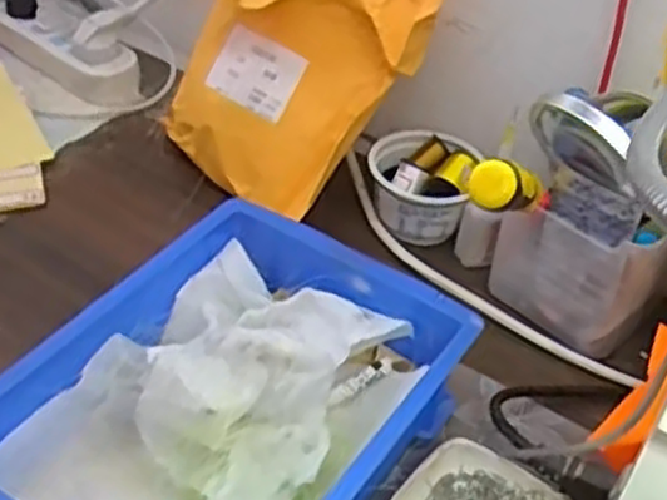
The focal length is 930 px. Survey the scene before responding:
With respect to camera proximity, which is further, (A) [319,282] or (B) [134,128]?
(B) [134,128]

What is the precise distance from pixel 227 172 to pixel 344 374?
0.668 ft

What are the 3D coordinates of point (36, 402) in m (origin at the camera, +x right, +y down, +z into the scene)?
(-0.150, 0.077, 0.478)

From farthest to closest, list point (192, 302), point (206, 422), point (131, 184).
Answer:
point (131, 184), point (192, 302), point (206, 422)

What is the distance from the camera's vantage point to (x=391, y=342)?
1.819 ft

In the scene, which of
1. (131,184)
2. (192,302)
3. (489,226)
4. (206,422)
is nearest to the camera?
(206,422)

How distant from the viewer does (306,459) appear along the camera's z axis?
0.475 metres

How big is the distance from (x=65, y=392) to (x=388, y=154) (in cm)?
29.3

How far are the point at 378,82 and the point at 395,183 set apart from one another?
2.79 inches

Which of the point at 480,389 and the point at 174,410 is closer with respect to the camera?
the point at 174,410

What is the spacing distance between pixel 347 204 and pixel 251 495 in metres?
0.281

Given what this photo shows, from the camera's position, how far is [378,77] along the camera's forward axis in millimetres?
638

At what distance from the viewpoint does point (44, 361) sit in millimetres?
478

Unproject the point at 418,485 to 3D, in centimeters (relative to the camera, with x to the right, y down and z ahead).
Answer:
(4.5, 12.7, 49.5)

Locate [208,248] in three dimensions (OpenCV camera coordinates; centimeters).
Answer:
(-7.5, -0.1, 56.3)

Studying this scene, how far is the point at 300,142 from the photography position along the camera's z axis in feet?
2.175

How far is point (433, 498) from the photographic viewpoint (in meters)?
0.497

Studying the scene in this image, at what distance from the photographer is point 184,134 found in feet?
2.308

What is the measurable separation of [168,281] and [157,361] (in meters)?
0.091

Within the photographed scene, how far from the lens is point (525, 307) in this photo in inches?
24.50

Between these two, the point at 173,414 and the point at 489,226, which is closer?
the point at 173,414

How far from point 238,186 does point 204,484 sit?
0.274 m

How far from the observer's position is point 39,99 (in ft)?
2.543
